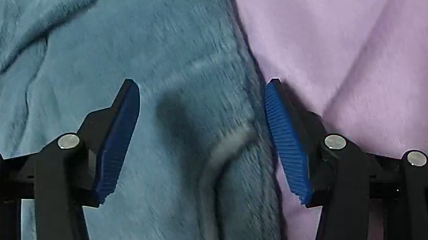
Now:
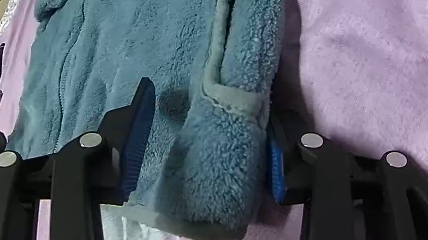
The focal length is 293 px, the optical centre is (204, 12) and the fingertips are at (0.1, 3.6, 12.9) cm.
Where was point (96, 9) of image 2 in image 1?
[42, 109]
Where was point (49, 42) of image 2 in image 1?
out of view
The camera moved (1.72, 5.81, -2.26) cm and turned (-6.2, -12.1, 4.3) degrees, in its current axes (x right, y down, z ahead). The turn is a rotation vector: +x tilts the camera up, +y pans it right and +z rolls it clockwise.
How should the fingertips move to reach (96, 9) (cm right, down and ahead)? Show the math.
Match in image 1: (42, 109)
Lens distortion: too large to triangulate
Depth: about 22.8 cm
Right of the camera: about -8.8 cm
Down from the camera: about -0.2 cm
From the fingertips = (right, down, depth) - fingertips = (-8.8, -0.2, 22.8) - (0.1, 3.6, 12.9) = (-8.9, -3.8, 9.9) cm
Is that point where the fingertips would close? no
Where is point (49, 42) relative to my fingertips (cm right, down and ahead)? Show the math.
Match in image 1: out of view, so can't triangulate
Depth: about 30.6 cm
Right of the camera: about -18.1 cm
Down from the camera: about 3.5 cm
From the fingertips = (right, down, depth) - fingertips = (-18.1, 3.5, 30.6) - (0.1, 3.6, 12.9) = (-18.2, -0.1, 17.7) cm
Is that point where the fingertips would close? no
